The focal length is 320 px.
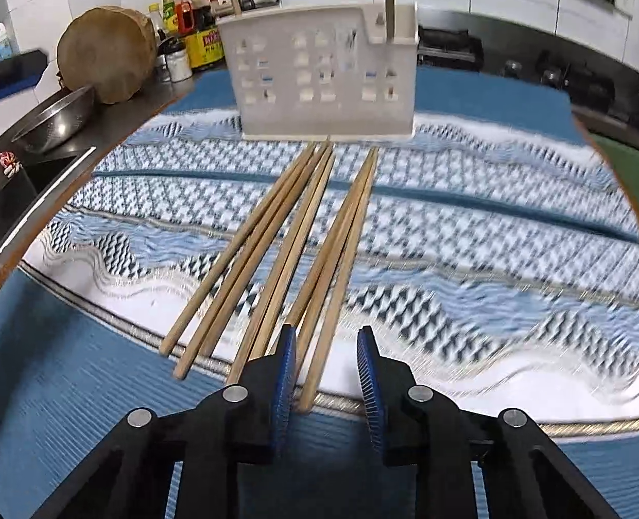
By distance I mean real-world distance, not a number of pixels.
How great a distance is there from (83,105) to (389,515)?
92.0 centimetres

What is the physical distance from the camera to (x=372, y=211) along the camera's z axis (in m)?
0.241

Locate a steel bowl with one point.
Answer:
(58, 119)

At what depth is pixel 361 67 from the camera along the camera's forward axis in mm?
251

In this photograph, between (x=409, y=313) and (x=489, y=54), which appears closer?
(x=409, y=313)

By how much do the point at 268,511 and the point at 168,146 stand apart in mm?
383

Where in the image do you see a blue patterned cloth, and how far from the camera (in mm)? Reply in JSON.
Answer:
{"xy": [505, 266], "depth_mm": 193}

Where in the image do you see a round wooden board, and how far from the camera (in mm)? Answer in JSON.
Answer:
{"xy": [107, 52], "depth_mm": 550}

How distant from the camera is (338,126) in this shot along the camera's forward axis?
304 millimetres

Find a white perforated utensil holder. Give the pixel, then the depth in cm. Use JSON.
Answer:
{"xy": [325, 75], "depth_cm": 26.3}

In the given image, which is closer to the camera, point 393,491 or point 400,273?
point 393,491

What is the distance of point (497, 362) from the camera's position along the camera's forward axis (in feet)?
0.502

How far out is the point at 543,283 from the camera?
0.180m

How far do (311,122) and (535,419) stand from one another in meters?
0.316

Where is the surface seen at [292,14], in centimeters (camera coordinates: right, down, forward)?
(-2.5, -21.5, 21.7)

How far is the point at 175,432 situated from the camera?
67 millimetres

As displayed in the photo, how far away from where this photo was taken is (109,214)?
11.20 inches

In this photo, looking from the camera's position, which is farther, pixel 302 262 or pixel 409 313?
pixel 302 262

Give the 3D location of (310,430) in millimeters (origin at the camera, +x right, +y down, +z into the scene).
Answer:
(-5, 86, 144)

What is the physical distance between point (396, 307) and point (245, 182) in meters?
0.183

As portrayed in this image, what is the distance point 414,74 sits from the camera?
0.254 m
